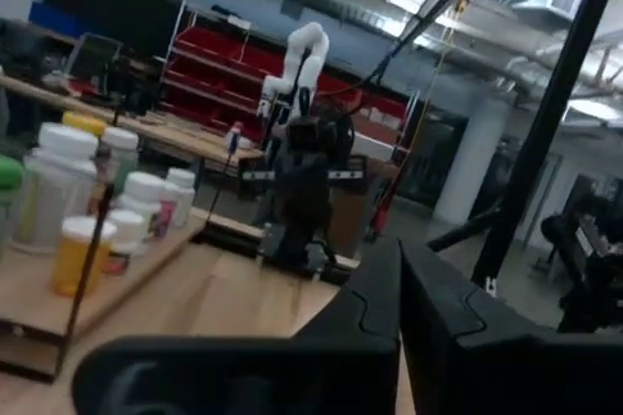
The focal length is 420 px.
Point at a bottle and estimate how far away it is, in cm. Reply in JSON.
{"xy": [183, 177], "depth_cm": 63.4}
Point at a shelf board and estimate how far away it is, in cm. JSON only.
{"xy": [5, 292], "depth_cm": 36.1}
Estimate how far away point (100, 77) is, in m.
3.236
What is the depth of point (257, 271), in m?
0.706
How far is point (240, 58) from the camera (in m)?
4.568
